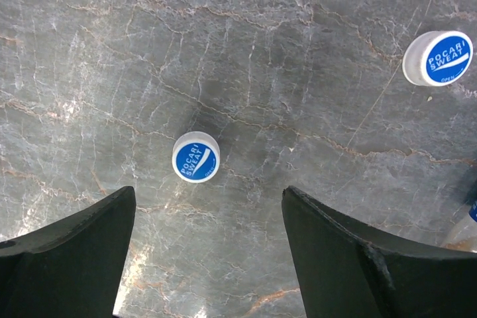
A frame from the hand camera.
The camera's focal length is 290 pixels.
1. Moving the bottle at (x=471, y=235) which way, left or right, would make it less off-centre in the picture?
left
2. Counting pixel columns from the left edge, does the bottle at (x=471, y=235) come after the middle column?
yes
